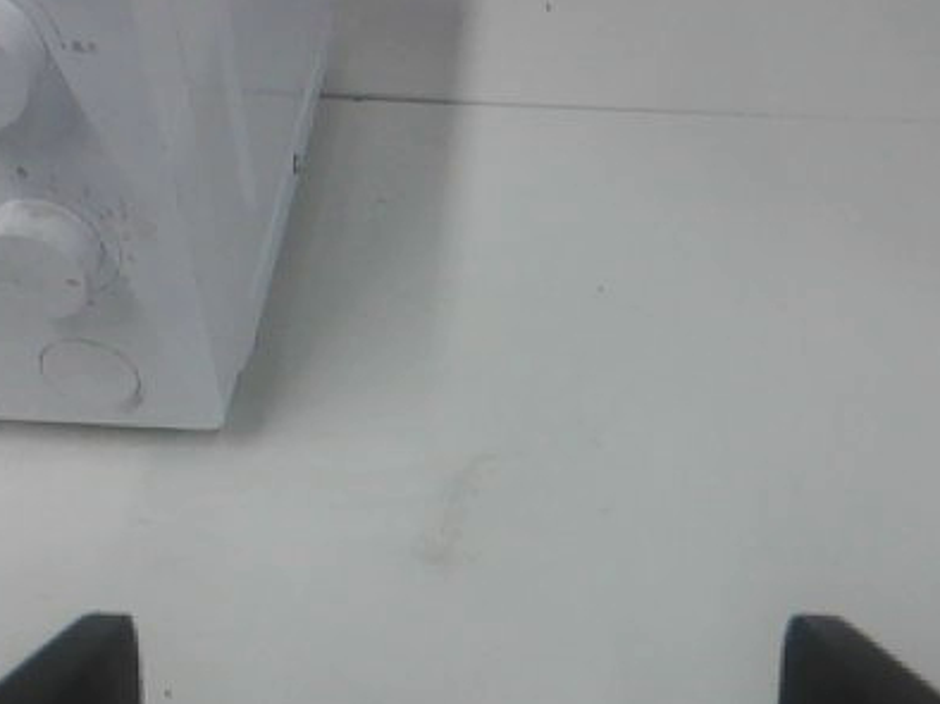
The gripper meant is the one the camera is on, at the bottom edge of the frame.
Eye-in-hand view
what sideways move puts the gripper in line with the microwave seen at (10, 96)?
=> Left: 12.0 cm.
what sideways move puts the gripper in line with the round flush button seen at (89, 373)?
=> Left: 13.0 cm.
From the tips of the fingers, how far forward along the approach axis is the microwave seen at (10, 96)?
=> 24.0 cm.
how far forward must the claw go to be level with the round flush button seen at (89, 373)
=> 30.9 cm.
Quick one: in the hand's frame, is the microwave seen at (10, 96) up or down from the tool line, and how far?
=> Up: 2.8 cm.
